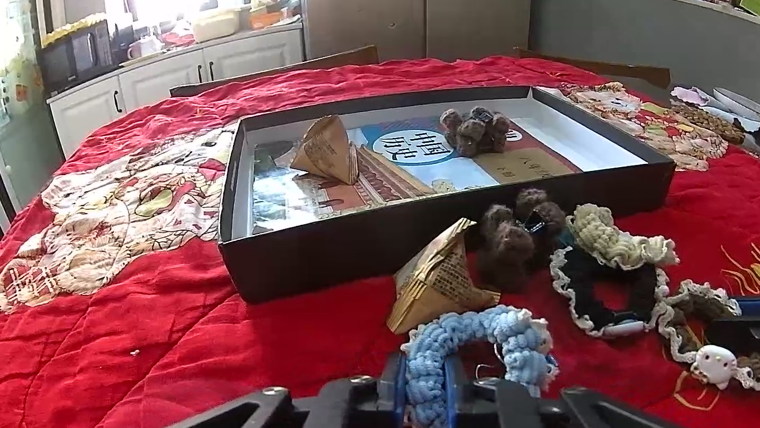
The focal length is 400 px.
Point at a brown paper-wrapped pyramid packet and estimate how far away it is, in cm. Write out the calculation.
Position in the image: (325, 152)
Edge pixels: (322, 176), (340, 118)
Apparent size = sqrt((340 - 322)^2 + (176 - 118)^2) = 61 px
True size: about 4.6 cm
Depth = focal length * true size / apparent size = 400 * 4.6 / 61 = 30.2 cm
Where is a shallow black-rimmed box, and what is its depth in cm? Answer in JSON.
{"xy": [624, 174], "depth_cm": 24.6}
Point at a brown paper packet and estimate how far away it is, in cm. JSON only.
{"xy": [433, 284], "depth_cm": 17.3}
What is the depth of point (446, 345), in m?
0.153
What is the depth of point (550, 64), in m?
0.698
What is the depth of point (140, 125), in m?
0.475
